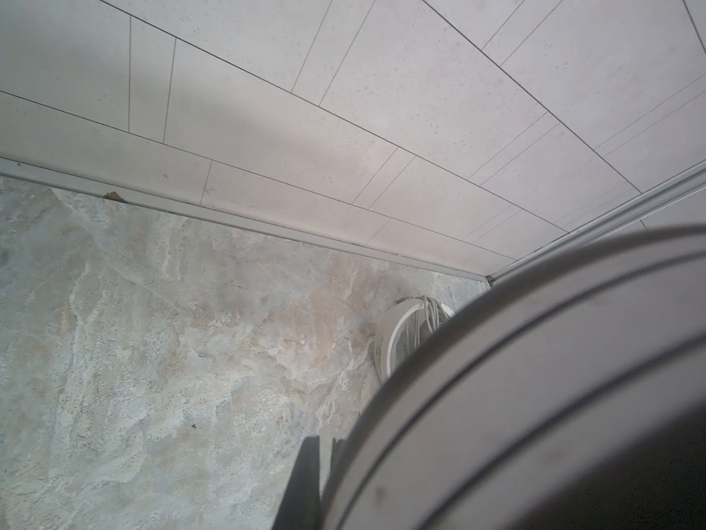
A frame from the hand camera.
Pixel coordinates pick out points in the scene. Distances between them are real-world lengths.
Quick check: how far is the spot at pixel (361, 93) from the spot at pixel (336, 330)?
0.312 m.
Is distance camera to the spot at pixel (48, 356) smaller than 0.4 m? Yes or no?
Yes.
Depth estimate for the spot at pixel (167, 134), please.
0.353 m.
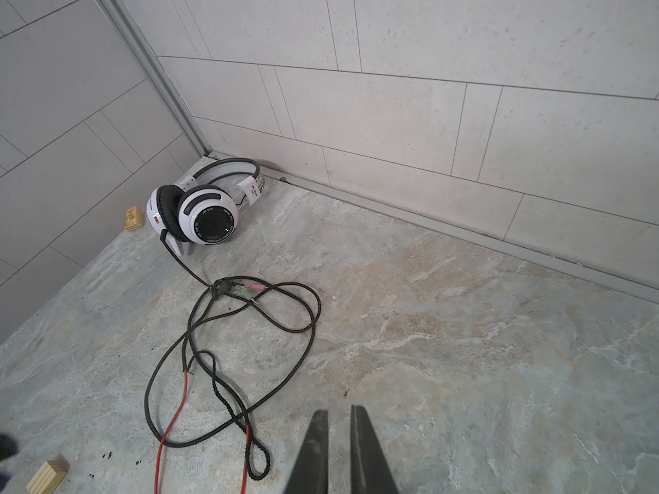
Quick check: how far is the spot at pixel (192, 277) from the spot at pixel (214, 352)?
0.154 m.
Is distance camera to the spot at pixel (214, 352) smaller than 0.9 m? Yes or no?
Yes.
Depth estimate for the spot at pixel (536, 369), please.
0.307 m.
